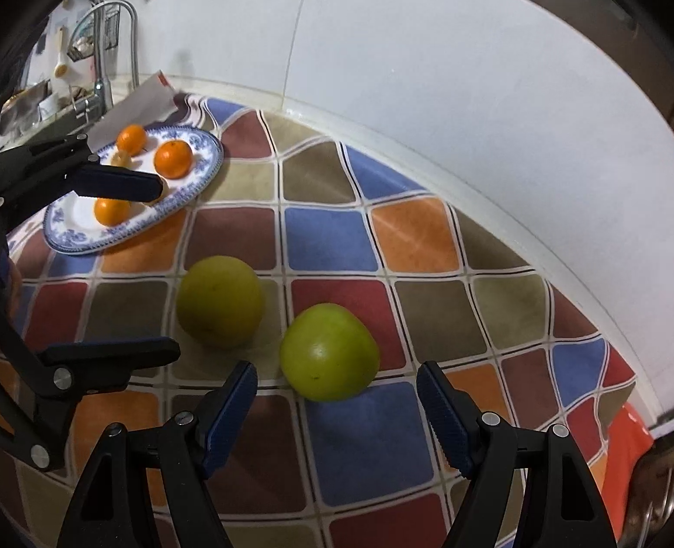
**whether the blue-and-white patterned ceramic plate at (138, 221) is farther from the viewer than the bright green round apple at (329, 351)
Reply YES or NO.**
YES.

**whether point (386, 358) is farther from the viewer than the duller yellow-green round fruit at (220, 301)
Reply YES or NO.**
YES.

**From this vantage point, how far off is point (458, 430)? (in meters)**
Roughly 0.067 meters.

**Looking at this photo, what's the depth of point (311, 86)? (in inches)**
Roughly 8.9 inches.

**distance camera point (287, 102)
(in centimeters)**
Roughly 25.4 centimeters.

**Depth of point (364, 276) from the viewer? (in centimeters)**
Roughly 19.7 centimeters.

